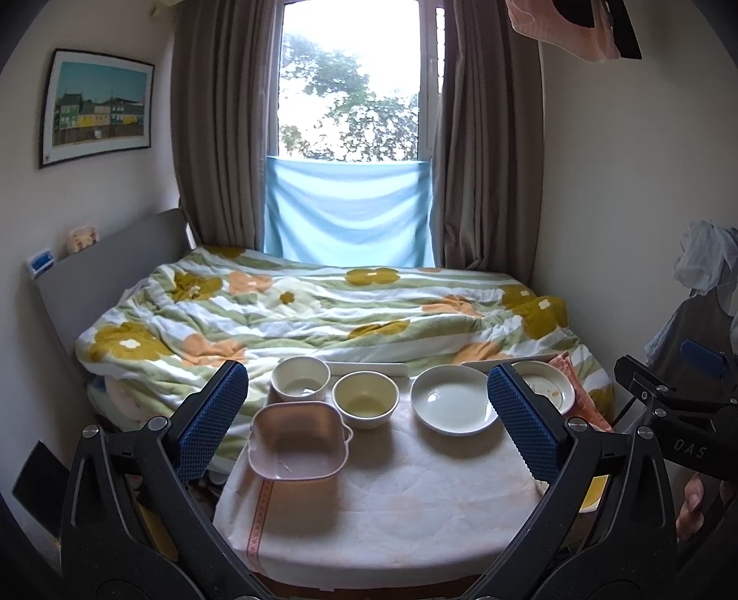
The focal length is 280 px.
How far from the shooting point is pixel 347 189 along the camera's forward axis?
1616mm

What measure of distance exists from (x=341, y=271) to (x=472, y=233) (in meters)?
0.75

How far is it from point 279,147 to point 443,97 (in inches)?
39.17

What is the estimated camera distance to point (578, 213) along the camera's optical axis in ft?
3.48

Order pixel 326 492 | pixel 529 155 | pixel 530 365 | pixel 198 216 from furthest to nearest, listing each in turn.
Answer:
pixel 198 216 → pixel 529 155 → pixel 530 365 → pixel 326 492

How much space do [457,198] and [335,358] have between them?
44.25 inches

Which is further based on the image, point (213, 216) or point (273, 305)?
point (213, 216)

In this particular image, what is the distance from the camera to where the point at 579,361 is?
78.5 cm

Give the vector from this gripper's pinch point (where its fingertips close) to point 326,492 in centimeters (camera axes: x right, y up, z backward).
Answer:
(-6.3, -27.8, -20.4)

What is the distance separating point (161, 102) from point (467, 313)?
1.96 meters

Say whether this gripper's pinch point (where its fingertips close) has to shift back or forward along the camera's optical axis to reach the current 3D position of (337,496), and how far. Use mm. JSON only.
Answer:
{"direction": "forward", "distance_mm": 198}

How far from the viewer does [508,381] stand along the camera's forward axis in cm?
10.0

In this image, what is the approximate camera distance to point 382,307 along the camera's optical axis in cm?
119.2

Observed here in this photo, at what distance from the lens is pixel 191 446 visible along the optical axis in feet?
0.22

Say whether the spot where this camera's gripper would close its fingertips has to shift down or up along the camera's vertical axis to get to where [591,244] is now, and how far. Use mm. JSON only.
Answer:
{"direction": "up", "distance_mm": 203}

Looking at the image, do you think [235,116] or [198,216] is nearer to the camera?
[235,116]

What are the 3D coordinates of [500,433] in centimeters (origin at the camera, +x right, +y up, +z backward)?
(24.0, -27.6, -42.6)

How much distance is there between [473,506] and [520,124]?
165.7cm

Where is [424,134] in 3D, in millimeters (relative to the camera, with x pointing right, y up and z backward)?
(327, 871, -1492)

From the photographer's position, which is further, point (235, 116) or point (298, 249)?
point (298, 249)

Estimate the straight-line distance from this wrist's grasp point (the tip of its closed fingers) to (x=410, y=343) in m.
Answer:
0.79

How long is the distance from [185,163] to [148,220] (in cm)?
43.1

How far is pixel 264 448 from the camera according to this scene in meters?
0.38

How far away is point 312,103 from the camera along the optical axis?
143.1 cm

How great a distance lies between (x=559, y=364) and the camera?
532 mm

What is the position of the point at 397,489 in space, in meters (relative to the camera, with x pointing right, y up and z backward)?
(0.043, -0.312, -0.344)

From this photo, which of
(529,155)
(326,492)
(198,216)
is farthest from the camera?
(198,216)
